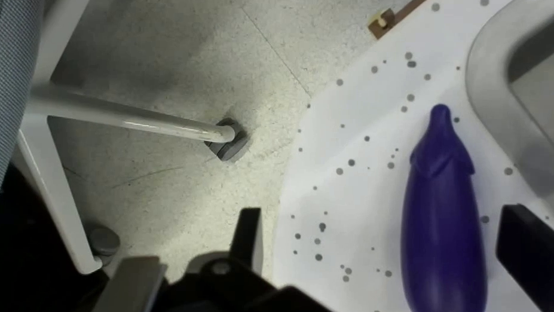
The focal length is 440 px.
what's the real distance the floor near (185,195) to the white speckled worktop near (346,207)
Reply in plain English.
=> The distance separating the floor near (185,195) and the white speckled worktop near (346,207) is roughly 68.7 cm.
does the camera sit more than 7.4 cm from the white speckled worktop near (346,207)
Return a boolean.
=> true
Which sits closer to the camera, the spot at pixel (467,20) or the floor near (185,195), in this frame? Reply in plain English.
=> Of the spot at pixel (467,20) and the floor near (185,195), nearest the camera position is the spot at pixel (467,20).
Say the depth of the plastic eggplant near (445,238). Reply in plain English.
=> Looking through the camera, the plastic eggplant near (445,238) is about 14.6 cm away.
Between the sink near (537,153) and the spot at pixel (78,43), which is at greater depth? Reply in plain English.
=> Of the sink near (537,153) and the spot at pixel (78,43), the more remote from the camera is the spot at pixel (78,43).
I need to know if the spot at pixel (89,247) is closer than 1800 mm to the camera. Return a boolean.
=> true
